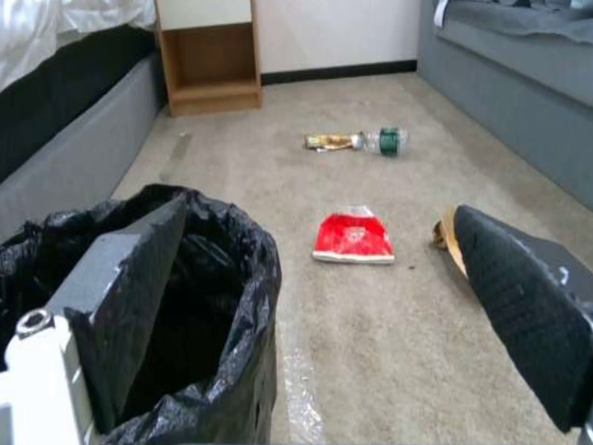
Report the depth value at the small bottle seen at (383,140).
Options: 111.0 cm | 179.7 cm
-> 111.0 cm
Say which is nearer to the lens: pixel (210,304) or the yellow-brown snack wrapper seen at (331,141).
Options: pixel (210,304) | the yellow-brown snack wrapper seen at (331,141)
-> pixel (210,304)
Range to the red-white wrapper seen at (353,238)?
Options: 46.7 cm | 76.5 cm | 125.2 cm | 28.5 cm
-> 76.5 cm
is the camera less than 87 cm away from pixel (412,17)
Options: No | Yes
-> No
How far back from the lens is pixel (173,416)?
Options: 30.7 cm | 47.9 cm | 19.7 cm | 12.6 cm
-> 19.7 cm
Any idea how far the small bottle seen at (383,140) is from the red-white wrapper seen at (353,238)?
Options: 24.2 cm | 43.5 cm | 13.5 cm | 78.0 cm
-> 43.5 cm
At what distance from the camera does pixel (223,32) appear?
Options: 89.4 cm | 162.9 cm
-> 162.9 cm
